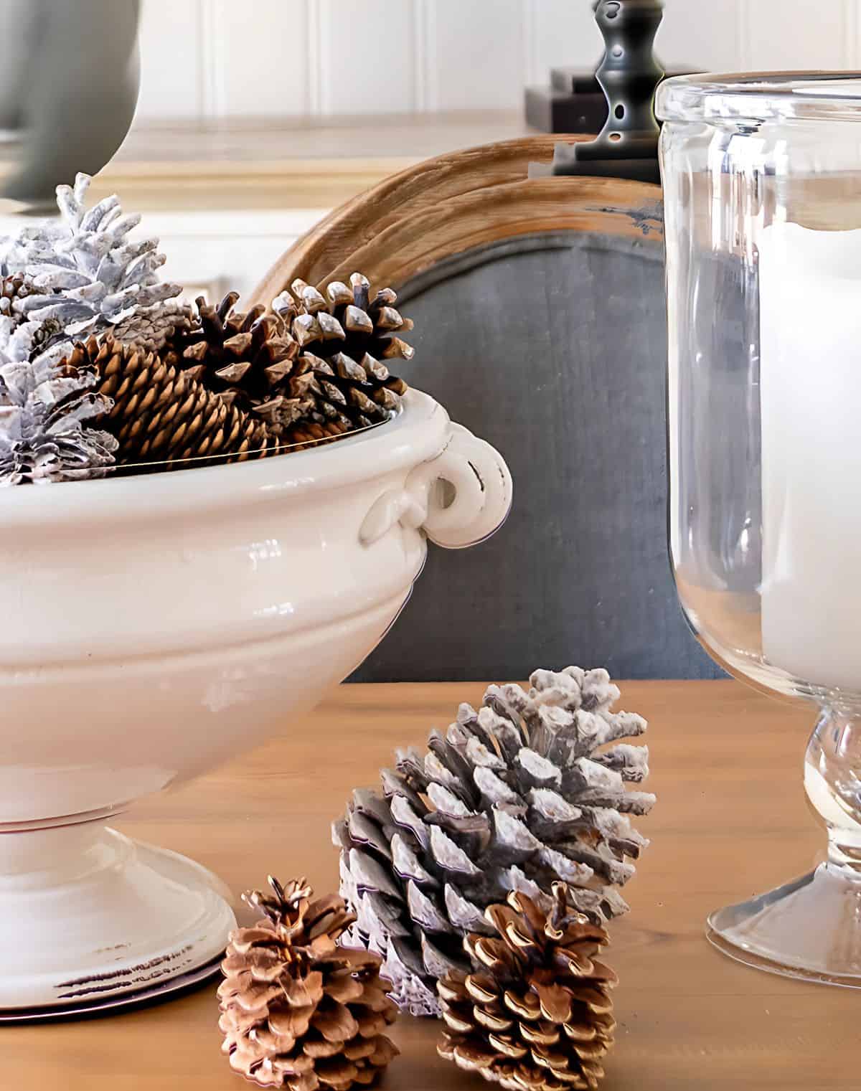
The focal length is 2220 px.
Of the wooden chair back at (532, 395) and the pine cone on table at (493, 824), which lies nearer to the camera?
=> The pine cone on table.
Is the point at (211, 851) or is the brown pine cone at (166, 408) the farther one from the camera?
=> The point at (211, 851).
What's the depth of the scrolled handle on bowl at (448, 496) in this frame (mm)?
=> Approximately 812 mm.
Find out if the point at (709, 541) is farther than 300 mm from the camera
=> Yes.
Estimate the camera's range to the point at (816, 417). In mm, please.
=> Approximately 742 mm.
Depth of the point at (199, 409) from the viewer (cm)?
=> Approximately 73 cm.
